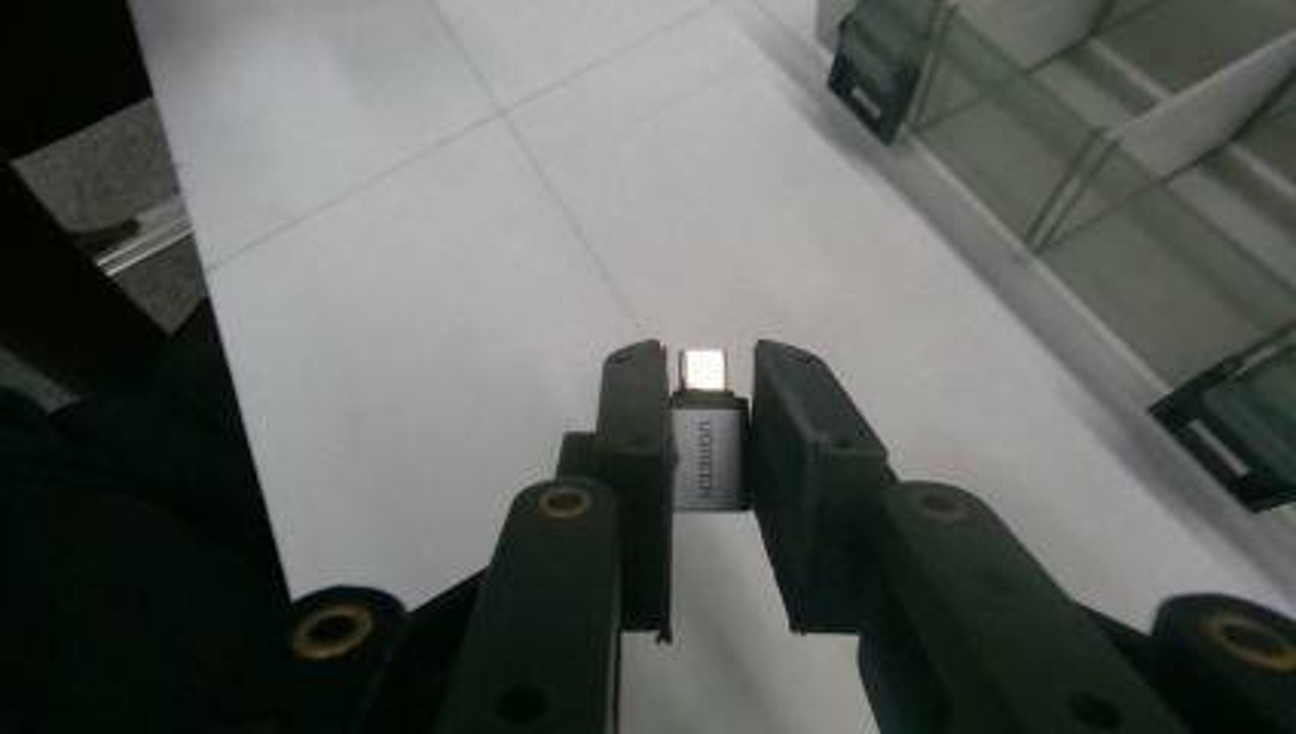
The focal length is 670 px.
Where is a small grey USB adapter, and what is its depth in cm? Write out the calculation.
Location: (707, 414)
Edges: (709, 350), (709, 509)
Span in the image = 509 - 350 = 159 px
Actual span ≈ 2.4 cm
Distance from the camera = focal length × actual span / span in the image = 670 × 2.4 / 159 = 10.1 cm
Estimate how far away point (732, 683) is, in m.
0.141
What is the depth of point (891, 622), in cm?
6.4
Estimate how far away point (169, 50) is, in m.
0.254
